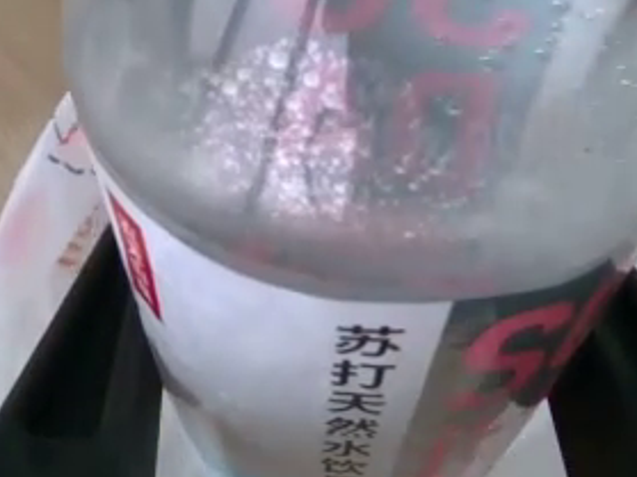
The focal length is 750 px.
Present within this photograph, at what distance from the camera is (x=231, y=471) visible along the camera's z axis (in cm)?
10.5

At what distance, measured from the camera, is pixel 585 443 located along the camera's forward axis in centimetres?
9.5

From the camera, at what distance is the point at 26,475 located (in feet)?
0.248

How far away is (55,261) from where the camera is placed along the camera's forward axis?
0.256 m

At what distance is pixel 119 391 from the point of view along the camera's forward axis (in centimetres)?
8.7
